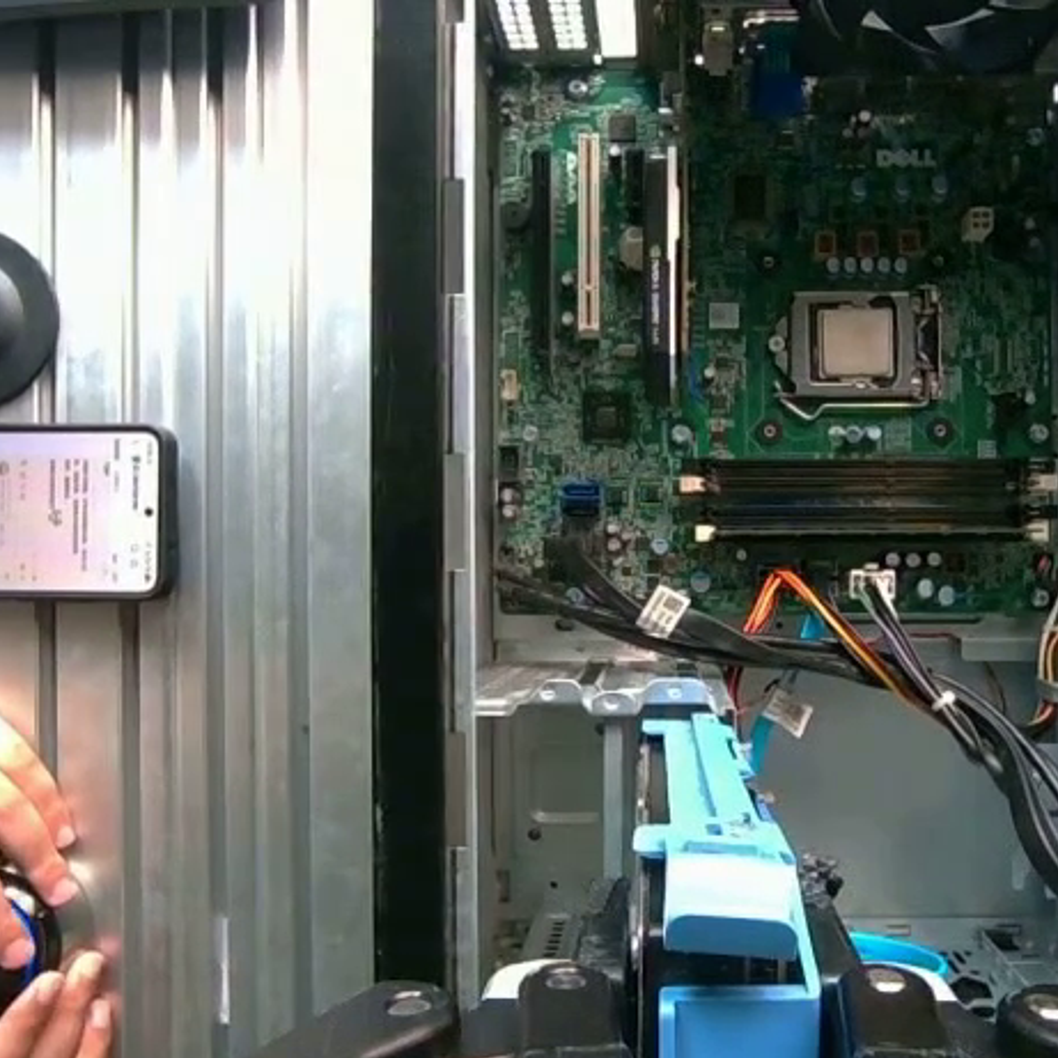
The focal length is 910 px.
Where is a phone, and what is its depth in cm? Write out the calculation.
Pixel: (60, 510)
Edge pixels: (48, 428), (48, 597)
Size in pixels = 597 - 428 = 169 px
Actual size: about 7.7 cm
Distance = focal length * actual size / size in pixels = 910 * 7.7 / 169 = 41.5 cm
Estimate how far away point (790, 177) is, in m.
0.399
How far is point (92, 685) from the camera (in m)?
0.417
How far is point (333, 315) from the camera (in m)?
0.416
